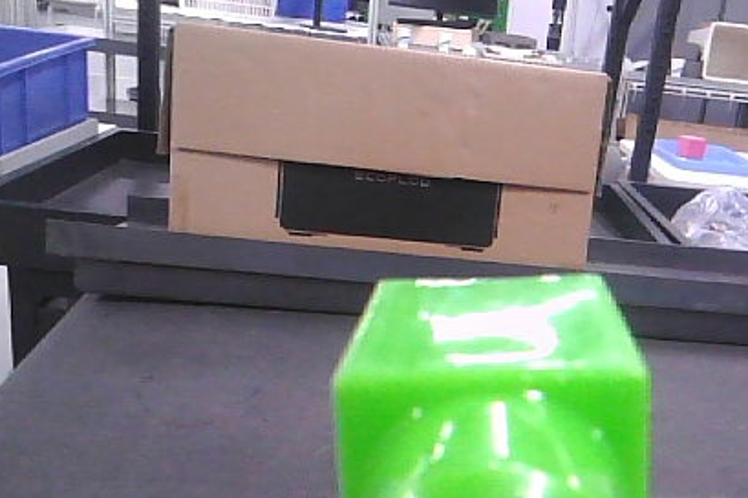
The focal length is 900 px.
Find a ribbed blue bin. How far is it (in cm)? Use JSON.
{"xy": [0, 88], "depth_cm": 140.5}
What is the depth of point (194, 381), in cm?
80.9
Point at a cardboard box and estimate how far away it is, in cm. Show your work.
Pixel: (306, 141)
Opposite edges: (171, 125), (597, 167)
Size in the image = √((597 − 171)² + (167 − 125)²) = 428 px
Physical size ≈ 44.5 cm
Depth = focal length × physical size ÷ size in the image = 900 × 44.5 ÷ 428 = 93.6 cm
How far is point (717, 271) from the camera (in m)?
1.276
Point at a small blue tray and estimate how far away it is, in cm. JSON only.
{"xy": [719, 160], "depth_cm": 229.7}
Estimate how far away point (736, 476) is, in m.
0.768
